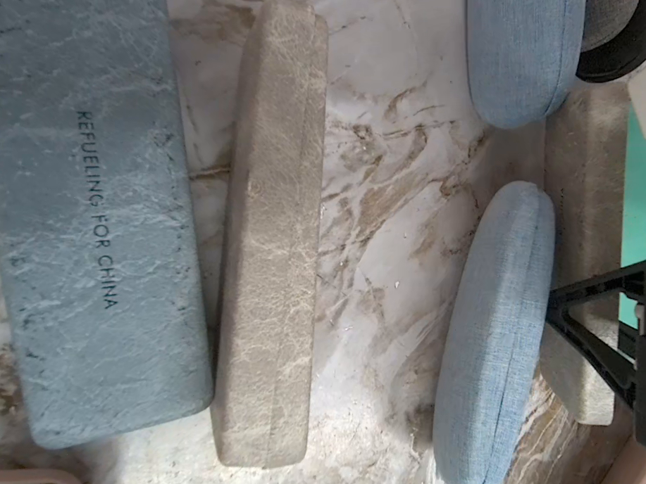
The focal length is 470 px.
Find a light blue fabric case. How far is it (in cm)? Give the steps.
Location: (496, 340)
Endpoints: (448, 330), (539, 349)
Size in pixels = √((539 − 448)² + (349 − 330)²) = 93 px
True size ≈ 4.6 cm
Depth = focal length × true size / size in pixels = 470 × 4.6 / 93 = 23.2 cm
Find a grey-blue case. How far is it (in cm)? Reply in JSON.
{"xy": [79, 208], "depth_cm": 16.9}
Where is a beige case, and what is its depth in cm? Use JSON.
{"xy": [270, 238], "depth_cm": 16.8}
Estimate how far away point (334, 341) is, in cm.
25.4
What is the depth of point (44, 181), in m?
0.164
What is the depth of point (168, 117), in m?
0.178
